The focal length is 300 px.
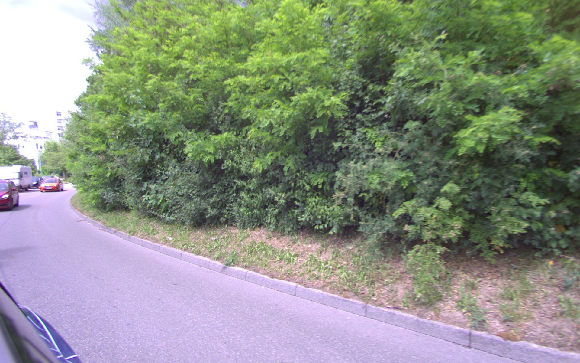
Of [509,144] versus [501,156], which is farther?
[501,156]

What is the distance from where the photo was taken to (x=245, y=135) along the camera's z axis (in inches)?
240

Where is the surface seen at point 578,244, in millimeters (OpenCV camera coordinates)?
(2886, 609, 2972)

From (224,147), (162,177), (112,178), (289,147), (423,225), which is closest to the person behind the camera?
(423,225)

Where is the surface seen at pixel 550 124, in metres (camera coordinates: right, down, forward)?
(2.25, -0.46, 2.56)

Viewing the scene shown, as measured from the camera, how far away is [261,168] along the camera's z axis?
526 centimetres

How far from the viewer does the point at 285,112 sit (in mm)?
4289

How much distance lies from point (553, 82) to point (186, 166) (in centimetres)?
665

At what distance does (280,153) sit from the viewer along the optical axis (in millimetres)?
4934

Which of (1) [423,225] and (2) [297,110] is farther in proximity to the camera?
(2) [297,110]

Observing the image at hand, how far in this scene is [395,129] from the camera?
3.30m

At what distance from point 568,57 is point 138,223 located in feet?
29.9

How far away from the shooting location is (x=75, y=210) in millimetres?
15806

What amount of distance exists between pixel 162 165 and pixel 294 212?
13.8ft

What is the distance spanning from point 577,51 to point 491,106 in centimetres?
74

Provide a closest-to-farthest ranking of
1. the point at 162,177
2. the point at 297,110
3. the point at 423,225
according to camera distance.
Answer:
the point at 423,225
the point at 297,110
the point at 162,177

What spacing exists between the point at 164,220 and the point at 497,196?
7317 millimetres

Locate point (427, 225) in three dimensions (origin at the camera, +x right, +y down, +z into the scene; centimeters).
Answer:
(179, 55, 380)

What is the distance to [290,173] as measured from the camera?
4.80 m

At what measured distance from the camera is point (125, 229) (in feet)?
28.6

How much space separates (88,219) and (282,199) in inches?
427

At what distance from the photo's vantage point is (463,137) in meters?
3.26

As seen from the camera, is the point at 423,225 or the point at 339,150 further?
the point at 339,150
